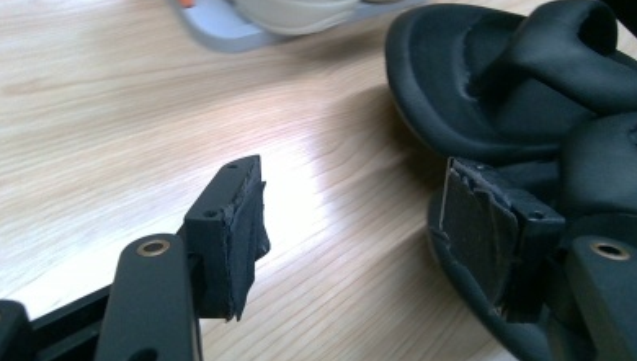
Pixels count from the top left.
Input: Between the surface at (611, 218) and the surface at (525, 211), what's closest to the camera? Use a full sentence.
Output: Between the surface at (611, 218) and the surface at (525, 211), the one that comes first in depth is the surface at (525, 211).
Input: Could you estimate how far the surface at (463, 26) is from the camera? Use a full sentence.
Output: Measured from the camera, the surface at (463, 26) is 0.223 meters away.
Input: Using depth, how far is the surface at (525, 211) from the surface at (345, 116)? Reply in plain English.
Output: Straight-line distance, the surface at (525, 211) to the surface at (345, 116): 0.168 meters.
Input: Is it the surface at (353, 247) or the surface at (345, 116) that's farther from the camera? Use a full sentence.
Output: Comparing the surface at (345, 116) and the surface at (353, 247), the more distant object is the surface at (345, 116).
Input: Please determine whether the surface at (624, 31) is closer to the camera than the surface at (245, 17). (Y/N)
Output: N
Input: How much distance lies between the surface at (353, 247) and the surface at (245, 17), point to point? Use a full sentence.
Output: distance from the surface at (353, 247) to the surface at (245, 17) is roughly 0.158 meters
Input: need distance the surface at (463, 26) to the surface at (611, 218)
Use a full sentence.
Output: Taking depth into account, the surface at (463, 26) and the surface at (611, 218) are 0.152 meters apart.
